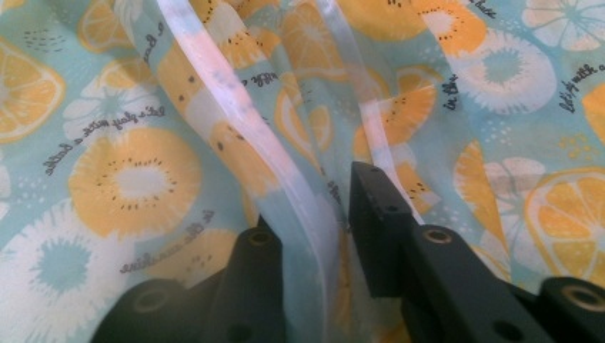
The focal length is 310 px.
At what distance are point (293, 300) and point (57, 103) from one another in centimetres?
10.9

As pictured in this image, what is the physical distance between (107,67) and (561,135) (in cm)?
17.9

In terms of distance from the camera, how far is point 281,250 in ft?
0.236

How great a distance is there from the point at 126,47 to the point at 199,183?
0.244 ft

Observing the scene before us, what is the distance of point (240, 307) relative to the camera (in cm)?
5.5

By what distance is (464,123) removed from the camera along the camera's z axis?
0.113 m

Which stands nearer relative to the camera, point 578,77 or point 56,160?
point 56,160

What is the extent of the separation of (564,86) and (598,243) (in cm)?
7.1

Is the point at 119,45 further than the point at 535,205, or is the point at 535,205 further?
the point at 119,45

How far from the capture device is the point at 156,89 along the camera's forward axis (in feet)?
0.382

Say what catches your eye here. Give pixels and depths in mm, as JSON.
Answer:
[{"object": "whitish strap", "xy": [236, 122], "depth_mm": 85}, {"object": "bag", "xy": [143, 177], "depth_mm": 97}]

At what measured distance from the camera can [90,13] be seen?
136mm

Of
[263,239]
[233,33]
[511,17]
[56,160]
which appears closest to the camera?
[263,239]

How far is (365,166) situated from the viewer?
0.092m

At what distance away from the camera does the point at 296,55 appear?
13.0 cm

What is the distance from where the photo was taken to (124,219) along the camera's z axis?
0.299ft

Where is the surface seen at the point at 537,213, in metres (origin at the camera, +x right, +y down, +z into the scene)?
(0.078, 0.014, 0.101)

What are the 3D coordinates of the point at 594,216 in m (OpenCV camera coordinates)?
(0.094, 0.014, 0.098)
